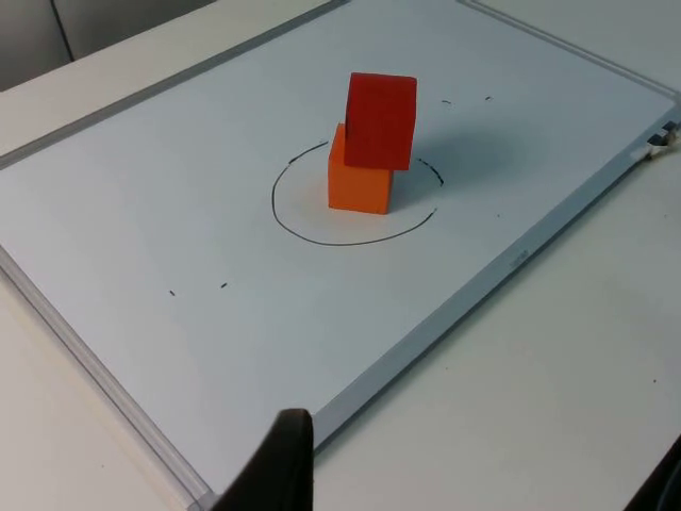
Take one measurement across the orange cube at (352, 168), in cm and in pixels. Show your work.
Actual size ≈ 4.9 cm
Endpoints: (328, 166), (392, 172)
Size in the image = √((392 − 328)² + (172 − 166)²) = 64 px
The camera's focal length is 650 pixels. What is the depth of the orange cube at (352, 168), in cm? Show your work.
Distance = focal length × actual size / size in the image = 650 × 4.9 / 64 = 49.8 cm
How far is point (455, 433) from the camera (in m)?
0.416
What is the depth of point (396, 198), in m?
0.546
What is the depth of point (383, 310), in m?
0.472
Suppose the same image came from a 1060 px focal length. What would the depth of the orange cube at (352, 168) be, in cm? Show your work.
Distance = focal length × actual size / size in the image = 1060 × 4.9 / 64 = 81.2 cm
